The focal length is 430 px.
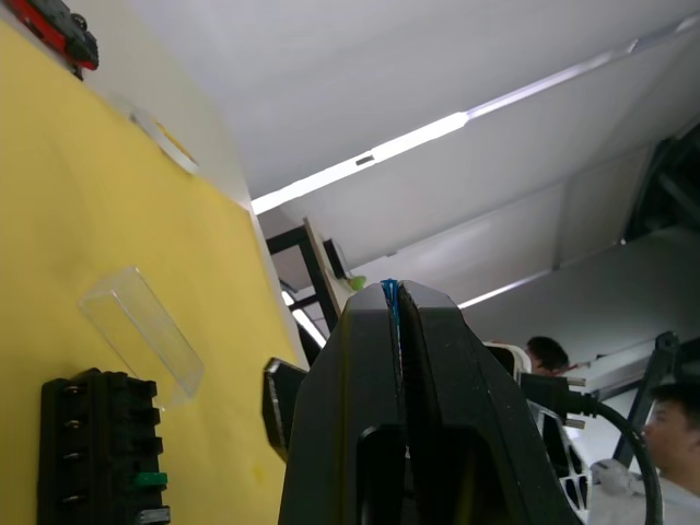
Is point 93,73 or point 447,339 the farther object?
point 93,73

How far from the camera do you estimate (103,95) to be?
43.2cm

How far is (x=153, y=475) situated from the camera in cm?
18.6

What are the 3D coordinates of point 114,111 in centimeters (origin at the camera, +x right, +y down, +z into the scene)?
(-21.8, -14.0, 38.7)

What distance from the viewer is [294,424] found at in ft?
0.200

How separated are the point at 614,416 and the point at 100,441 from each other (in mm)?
209

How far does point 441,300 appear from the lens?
83 millimetres

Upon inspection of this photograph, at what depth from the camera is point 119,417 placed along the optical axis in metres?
0.184

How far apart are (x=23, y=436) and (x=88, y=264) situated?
109 mm

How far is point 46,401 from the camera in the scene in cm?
18.2

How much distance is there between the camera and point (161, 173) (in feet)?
1.402

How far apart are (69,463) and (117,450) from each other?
1.8cm

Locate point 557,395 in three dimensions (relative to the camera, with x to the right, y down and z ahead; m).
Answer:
(0.085, 0.054, 0.174)

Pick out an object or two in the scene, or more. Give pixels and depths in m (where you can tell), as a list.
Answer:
- clear cover (142, 328)
- green fuse (149, 479): 0.182 m

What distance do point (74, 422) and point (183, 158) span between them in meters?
0.349

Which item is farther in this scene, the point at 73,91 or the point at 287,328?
the point at 287,328

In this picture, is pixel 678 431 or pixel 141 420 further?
pixel 678 431

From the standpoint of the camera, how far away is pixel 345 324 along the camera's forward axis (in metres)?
0.074
